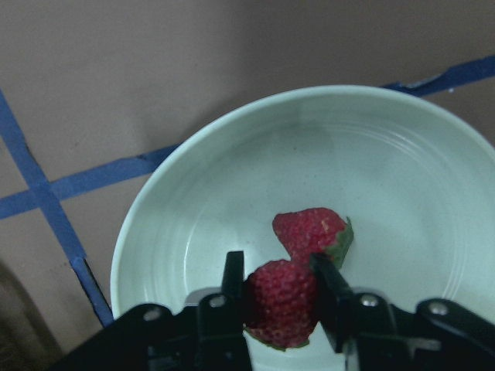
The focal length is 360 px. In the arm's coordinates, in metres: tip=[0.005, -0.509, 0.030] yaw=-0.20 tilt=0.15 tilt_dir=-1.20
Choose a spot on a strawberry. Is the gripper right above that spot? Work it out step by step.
Strawberry: at (317, 229)
Going straight down, the gripper lands at: (279, 272)
Gap right in the image: about 0.017 m
Gap up in the image: about 0.018 m
Image right, in the arm's axes = (cos(yaw), sin(yaw)) = (cos(-0.20), sin(-0.20)) = (0.980, -0.199)
Image up, in the arm's axes = (-sin(yaw), cos(yaw)) = (0.199, 0.980)
Move = gap right * image right + gap up * image up = 0.017 * (0.980, -0.199) + 0.018 * (0.199, 0.980) = (0.020, 0.014) m
Target = tip + move = (0.005, -0.509) + (0.020, 0.014) = (0.025, -0.495) m
Length of the move = sqrt(0.020^2 + 0.014^2) = 0.024 m
Lined up (within 0.02 m)? 0.024 >= 0.02, so no
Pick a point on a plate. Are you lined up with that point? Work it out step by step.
Plate: at (377, 154)
Going straight down, the gripper lands at: (279, 272)
Gap right in the image: about 0.047 m
Gap up in the image: about 0.046 m
Image right, in the arm's axes = (cos(yaw), sin(yaw)) = (cos(-0.20), sin(-0.20)) = (0.980, -0.199)
Image up, in the arm's axes = (-sin(yaw), cos(yaw)) = (0.199, 0.980)
Move = gap right * image right + gap up * image up = 0.047 * (0.980, -0.199) + 0.046 * (0.199, 0.980) = (0.055, 0.036) m
Target = tip + move = (0.005, -0.509) + (0.055, 0.036) = (0.060, -0.473) m
Length of the move = sqrt(0.055^2 + 0.036^2) = 0.066 m
Lined up (within 0.02 m)? 0.066 >= 0.02, so no
